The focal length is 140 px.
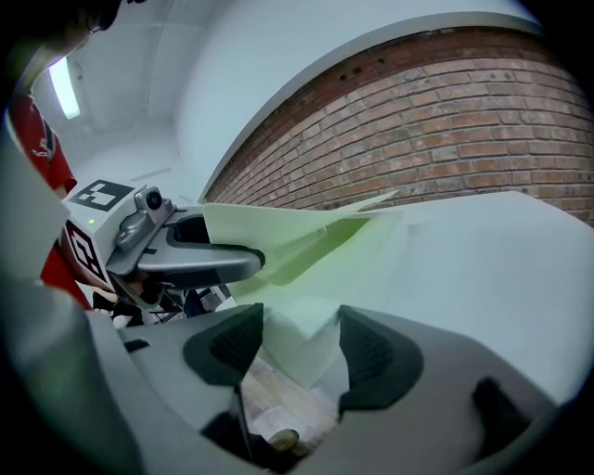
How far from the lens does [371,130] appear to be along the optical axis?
482 millimetres

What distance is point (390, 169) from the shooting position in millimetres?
512

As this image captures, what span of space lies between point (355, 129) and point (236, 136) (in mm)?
777

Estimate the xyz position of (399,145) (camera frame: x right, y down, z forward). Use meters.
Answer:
(0.423, -0.386, 0.443)

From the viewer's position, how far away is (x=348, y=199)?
2.294ft

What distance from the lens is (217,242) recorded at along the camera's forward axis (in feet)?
0.357

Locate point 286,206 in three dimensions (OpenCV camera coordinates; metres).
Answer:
(-0.084, -0.227, 0.996)

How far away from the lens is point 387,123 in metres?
0.430

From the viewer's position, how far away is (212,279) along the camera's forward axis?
100mm

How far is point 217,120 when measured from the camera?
2.771 feet

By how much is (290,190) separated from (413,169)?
27.64 inches

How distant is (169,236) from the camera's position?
0.104 metres

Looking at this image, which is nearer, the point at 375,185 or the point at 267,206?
the point at 375,185

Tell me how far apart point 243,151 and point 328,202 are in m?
0.853

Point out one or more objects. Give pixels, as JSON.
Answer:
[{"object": "folder", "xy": [298, 343]}]

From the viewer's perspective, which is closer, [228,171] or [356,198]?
[356,198]

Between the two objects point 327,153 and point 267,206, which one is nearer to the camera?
point 327,153

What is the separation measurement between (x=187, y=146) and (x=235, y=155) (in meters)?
1.110
